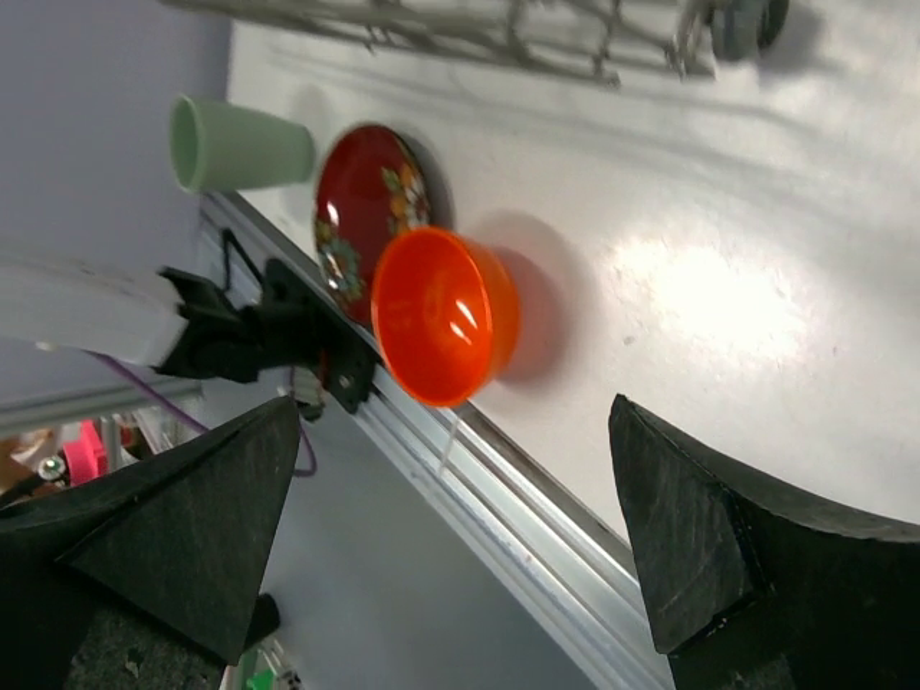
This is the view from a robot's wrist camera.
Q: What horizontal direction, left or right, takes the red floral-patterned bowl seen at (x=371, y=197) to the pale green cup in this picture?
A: left
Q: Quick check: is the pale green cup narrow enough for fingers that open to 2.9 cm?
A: no
